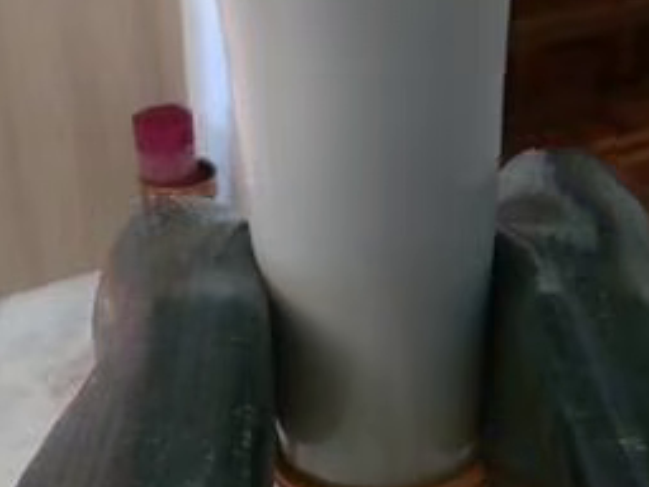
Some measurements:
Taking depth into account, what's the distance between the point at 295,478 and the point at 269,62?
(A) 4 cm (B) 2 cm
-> (A)
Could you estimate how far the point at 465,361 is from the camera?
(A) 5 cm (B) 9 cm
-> (B)
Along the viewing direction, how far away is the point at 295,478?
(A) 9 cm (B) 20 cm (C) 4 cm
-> (A)
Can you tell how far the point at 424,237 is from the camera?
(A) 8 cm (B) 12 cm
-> (A)
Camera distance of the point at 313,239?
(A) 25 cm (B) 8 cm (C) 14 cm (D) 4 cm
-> (B)
